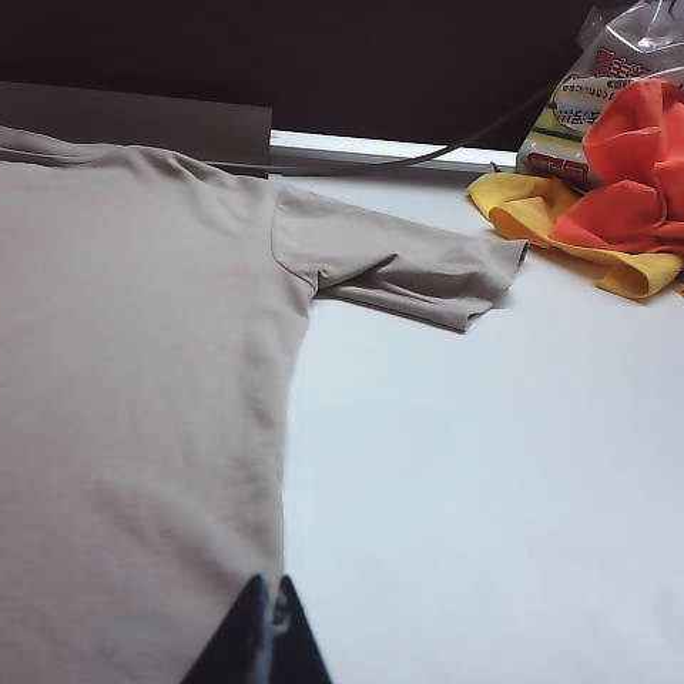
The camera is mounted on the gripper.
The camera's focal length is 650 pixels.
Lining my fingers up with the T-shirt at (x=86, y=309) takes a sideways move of six inches to the left.
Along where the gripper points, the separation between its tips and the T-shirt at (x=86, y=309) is twelve inches.
